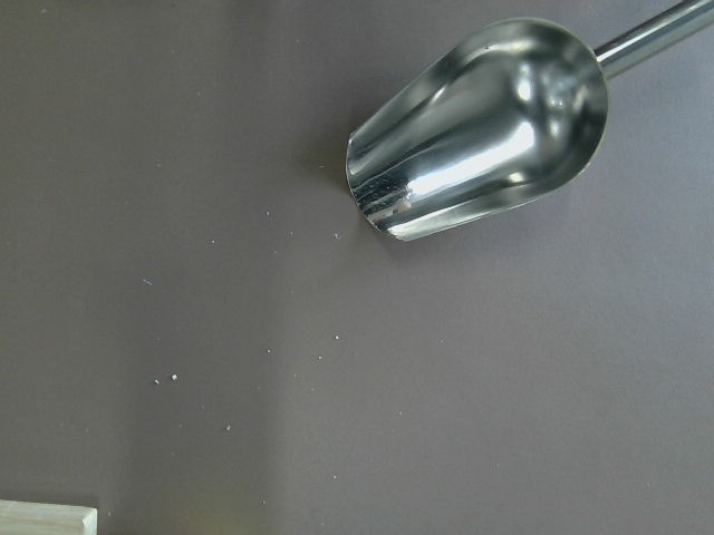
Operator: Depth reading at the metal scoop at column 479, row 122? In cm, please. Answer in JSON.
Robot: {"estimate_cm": 30}
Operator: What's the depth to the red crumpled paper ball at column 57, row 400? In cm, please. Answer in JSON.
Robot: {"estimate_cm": null}
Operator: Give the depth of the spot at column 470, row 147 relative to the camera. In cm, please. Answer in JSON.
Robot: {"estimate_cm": 30}
